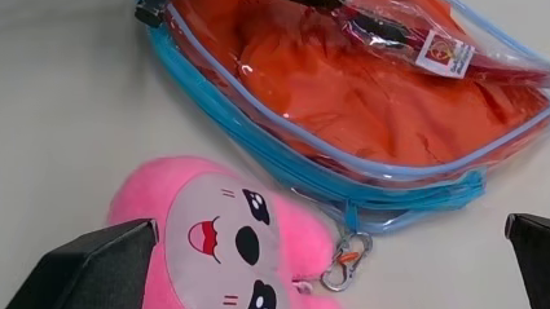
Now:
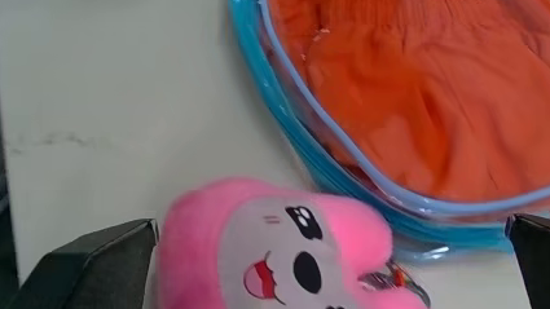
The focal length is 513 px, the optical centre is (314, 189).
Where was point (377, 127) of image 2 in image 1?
[321, 118]
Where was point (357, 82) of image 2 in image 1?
[293, 81]
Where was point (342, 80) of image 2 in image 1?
[278, 82]
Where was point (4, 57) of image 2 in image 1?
out of view
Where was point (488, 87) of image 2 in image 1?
[405, 75]
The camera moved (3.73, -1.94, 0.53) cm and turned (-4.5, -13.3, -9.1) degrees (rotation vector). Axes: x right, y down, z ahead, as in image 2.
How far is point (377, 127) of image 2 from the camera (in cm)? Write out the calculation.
In image 1: (321, 118)
Lens distortion: small
Without the rotation = (321, 118) rotated by (4.5, 13.3, 9.1) degrees = (458, 85)
Shift in x = 458 − 377 = 81 px
Pixels from centre = 458 − 314 = 144 px
Depth = (focal length × move right − pixels from centre × move ahead) ÷ shift = (513 × 3.73 − 144 × 0.53) ÷ 81 = (1913.49 − 76.32) ÷ 81 = 1837.17 ÷ 81 = 22.7 cm
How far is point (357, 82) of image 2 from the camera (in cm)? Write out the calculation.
In image 1: (293, 81)
Lens distortion: small
Without the rotation = (293, 81) rotated by (4.5, 13.3, 9.1) degrees = (435, 43)
Shift in x = 435 − 357 = 78 px
Pixels from centre = 435 − 314 = 121 px
Depth = (focal length × move right − pixels from centre × move ahead) ÷ shift = (513 × 3.73 − 121 × 0.53) ÷ 78 = (1913.49 − 64.13) ÷ 78 = 1849.36 ÷ 78 = 23.7 cm
